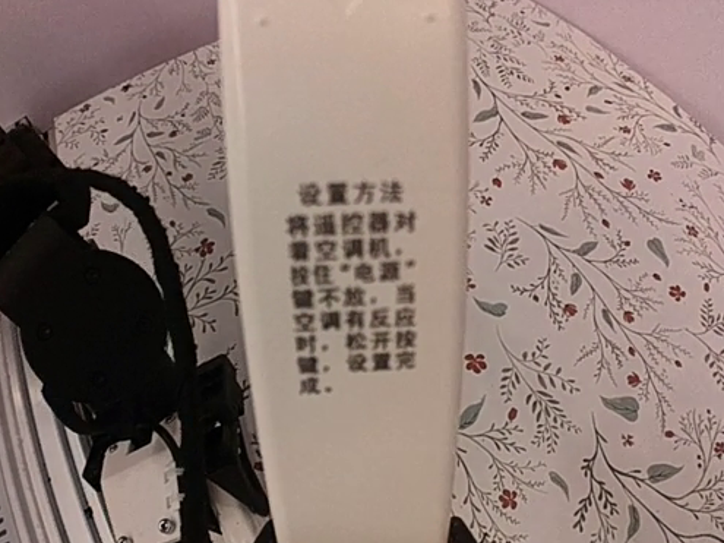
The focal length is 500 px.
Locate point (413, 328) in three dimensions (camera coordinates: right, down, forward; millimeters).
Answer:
(6, 7, 60)

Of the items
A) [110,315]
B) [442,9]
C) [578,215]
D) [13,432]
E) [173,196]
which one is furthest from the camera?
[173,196]

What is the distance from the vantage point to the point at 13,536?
0.296m

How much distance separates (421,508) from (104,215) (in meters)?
0.497

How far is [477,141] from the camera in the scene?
0.489 metres

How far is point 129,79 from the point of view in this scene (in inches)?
23.83

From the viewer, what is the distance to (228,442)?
0.807 ft

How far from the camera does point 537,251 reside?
412mm

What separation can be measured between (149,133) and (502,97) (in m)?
0.408

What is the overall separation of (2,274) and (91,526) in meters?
0.262

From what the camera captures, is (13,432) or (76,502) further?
(13,432)

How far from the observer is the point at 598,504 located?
0.974 feet

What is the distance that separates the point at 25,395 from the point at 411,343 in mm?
443

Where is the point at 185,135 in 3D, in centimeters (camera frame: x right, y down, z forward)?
(-19.9, -15.4, 52.5)

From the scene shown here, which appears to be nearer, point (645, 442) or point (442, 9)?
point (442, 9)

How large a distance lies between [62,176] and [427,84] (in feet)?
0.721

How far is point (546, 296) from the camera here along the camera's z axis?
388mm

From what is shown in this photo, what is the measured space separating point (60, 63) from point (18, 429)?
504 mm

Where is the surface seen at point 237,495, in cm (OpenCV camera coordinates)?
(-7.2, 13.0, 26.4)

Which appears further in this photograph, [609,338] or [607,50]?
[607,50]

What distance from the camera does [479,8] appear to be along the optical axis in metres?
0.643

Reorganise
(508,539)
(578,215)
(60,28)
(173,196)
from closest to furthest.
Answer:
(508,539), (578,215), (173,196), (60,28)

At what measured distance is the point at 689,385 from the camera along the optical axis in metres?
0.335
